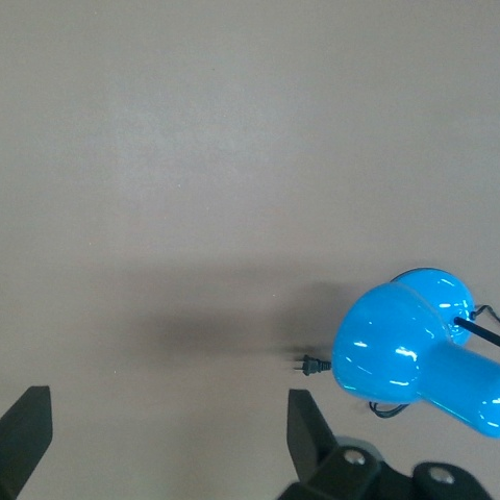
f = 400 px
Query: Give me the depth of the blue lamp.
Result: about 33.5 centimeters
Query: how far sideways is the blue lamp from the tool tip
Result: 17.8 centimeters right
